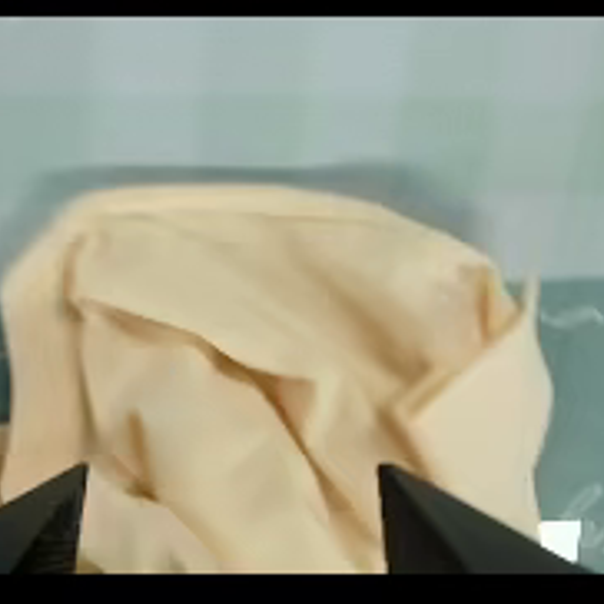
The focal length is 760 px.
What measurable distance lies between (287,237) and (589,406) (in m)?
0.184

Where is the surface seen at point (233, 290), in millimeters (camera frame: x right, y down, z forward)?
(-29, -5, 320)

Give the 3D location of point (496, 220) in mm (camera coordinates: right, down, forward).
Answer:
(86, -36, 351)

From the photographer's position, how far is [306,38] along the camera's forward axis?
0.304m

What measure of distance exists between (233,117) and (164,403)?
11.9cm

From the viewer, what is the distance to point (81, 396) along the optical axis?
311mm

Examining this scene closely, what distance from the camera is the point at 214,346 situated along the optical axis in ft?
1.052

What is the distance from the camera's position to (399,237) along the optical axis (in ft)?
1.077

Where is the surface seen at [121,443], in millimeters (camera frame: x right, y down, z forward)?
(-76, 59, 313)

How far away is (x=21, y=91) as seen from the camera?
27.7cm

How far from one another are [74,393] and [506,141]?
0.213 meters

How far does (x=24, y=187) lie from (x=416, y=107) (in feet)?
0.533

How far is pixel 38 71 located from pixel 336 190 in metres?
0.128

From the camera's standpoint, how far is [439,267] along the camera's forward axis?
329mm

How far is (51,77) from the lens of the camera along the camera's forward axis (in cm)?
27.9

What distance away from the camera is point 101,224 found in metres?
0.299

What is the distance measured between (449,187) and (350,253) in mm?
54

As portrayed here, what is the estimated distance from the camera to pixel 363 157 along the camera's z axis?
32.5cm
